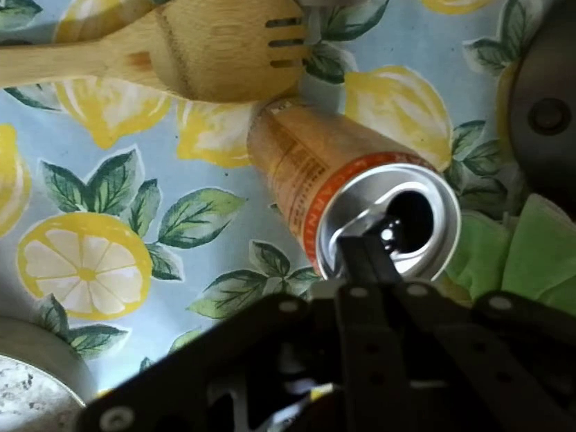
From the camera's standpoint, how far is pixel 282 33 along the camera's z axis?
28.8cm

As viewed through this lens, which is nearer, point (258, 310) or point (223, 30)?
point (258, 310)

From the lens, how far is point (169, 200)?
0.313 meters

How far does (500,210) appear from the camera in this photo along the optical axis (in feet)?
1.221

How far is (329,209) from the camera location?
17.3 centimetres

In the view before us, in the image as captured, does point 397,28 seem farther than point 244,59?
Yes

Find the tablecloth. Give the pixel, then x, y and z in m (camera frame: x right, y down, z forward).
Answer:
[46,122], at (-0.136, -0.053, 0.280)

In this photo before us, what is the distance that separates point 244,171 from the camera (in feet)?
1.043

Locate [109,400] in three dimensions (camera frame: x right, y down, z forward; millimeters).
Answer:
(-32, 33, 90)

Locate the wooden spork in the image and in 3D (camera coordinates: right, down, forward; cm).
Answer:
[219, 46], at (-3.9, -9.5, 28.4)

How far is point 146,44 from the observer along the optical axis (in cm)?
27.1

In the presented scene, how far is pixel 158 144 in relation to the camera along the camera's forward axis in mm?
299

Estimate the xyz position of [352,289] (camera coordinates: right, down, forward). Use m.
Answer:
(0.016, 0.018, 0.129)

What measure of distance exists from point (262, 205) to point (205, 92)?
0.082 meters

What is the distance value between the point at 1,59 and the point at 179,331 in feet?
0.648

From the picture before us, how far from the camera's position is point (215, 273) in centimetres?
33.8

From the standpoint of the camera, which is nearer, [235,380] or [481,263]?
[235,380]

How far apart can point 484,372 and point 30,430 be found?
1.134ft

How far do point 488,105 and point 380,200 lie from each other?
207 mm
